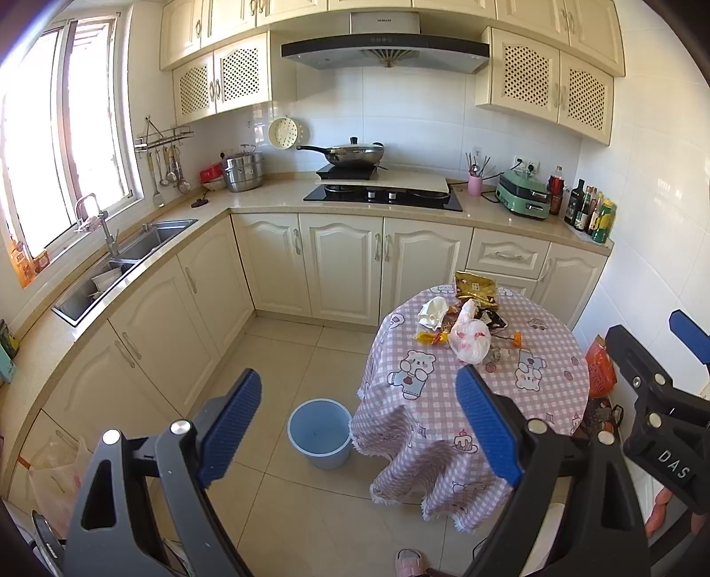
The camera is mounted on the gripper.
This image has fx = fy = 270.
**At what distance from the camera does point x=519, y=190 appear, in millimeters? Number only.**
1065

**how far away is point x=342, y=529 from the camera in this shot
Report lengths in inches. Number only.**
30.1

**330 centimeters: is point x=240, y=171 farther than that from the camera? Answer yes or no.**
no

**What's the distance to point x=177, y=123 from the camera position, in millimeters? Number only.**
1229

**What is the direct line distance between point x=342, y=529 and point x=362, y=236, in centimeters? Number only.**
127.4

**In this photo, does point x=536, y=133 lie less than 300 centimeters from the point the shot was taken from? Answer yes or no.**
yes

